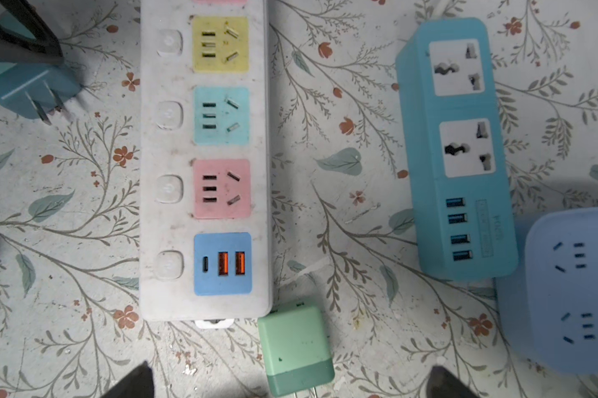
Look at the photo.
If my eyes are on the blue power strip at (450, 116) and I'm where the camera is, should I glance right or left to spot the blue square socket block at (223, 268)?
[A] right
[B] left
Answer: B
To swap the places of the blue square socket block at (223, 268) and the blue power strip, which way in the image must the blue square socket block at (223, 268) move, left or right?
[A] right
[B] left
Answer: A
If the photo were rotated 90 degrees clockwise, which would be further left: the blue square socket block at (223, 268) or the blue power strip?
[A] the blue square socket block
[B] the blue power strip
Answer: A
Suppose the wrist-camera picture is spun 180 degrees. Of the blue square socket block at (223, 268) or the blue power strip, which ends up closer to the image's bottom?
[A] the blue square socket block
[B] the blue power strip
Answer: B
